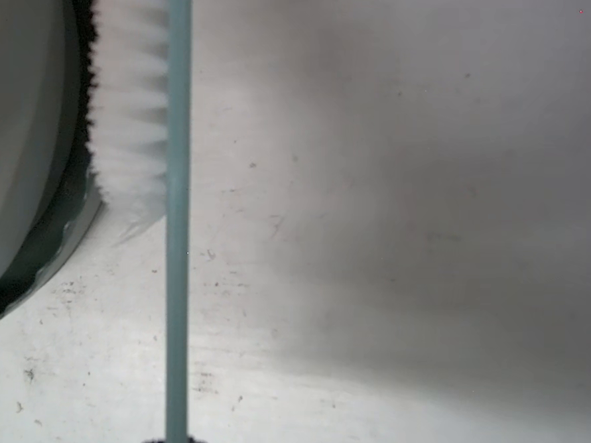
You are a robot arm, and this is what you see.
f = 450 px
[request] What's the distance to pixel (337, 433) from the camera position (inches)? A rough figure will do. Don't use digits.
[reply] Six inches.
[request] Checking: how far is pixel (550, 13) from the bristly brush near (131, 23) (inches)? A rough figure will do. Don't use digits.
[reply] Four inches.
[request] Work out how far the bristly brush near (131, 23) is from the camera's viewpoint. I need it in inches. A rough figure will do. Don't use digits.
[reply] Three inches.
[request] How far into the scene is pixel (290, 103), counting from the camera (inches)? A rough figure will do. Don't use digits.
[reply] Six inches.
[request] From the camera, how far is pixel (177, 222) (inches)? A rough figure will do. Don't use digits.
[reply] Three inches.
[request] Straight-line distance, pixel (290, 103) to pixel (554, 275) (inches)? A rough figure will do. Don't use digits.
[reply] Three inches.
